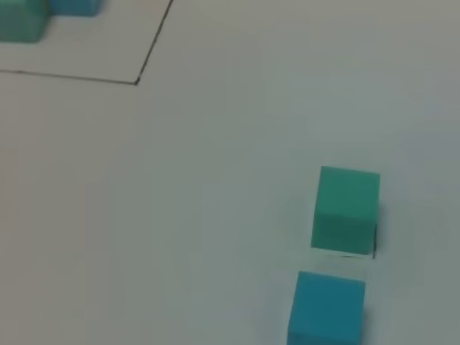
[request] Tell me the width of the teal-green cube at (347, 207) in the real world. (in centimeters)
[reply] 4.0
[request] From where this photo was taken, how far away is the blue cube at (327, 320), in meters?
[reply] 0.364
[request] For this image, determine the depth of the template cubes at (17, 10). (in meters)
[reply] 0.550
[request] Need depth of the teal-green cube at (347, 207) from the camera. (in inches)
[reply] 16.3
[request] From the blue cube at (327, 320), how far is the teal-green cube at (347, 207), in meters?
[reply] 0.084
